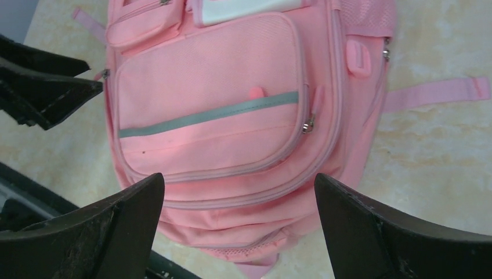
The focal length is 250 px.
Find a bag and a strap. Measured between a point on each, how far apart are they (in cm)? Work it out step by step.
Bag: at (248, 100), depth ~ 22.7 cm
Strap: at (469, 88), depth ~ 28.4 cm
Offset across the image ~ 25.4 cm
Depth offset = 28.4 - 22.7 = 5.7 cm
Total distance = sqrt(offset across the image**2 + depth offset**2) = sqrt(25.4**2 + 5.7**2) = 26.0 cm
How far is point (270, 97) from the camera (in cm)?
22.0
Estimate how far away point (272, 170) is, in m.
0.223
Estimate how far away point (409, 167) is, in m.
0.293
